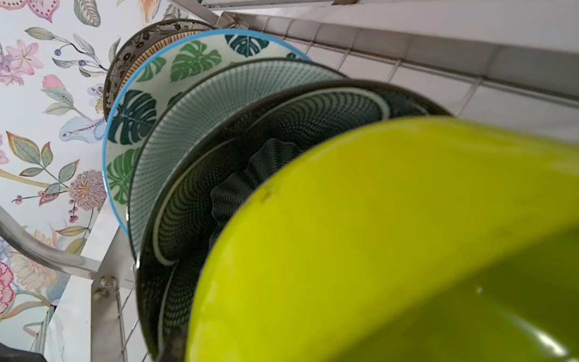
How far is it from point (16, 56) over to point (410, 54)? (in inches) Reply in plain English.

The distance of point (16, 56) from point (410, 54) is about 27.2 inches.

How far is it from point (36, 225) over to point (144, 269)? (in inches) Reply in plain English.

The distance of point (36, 225) from point (144, 269) is about 30.9 inches.

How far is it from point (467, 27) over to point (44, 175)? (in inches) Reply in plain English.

The distance of point (467, 27) from point (44, 175) is about 30.4 inches.

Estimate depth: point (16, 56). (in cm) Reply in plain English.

The distance from the camera to point (16, 56) is 57.4 centimeters.

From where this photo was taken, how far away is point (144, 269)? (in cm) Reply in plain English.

The estimated depth of point (144, 269) from the camera is 10.7 centimeters.

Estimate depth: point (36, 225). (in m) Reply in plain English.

The distance between the lens and point (36, 225) is 0.705 meters.

